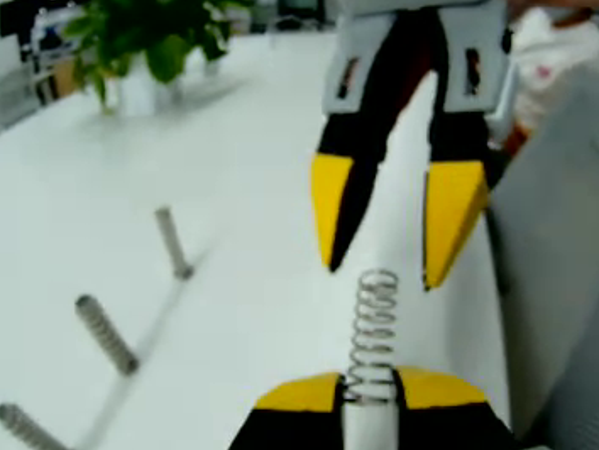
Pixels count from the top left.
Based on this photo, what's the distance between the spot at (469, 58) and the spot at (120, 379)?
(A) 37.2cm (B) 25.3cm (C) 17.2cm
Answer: (B) 25.3cm
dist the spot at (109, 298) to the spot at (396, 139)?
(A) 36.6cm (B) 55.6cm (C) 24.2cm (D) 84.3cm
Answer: (A) 36.6cm
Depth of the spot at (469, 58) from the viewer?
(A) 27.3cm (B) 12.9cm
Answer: (B) 12.9cm
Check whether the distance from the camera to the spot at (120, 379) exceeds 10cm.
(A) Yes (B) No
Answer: (A) Yes
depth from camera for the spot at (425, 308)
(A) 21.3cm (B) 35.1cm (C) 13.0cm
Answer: (A) 21.3cm
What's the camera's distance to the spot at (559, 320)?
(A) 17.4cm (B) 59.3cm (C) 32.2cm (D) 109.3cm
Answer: (A) 17.4cm
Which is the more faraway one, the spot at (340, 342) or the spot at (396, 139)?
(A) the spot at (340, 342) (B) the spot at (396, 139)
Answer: (B) the spot at (396, 139)
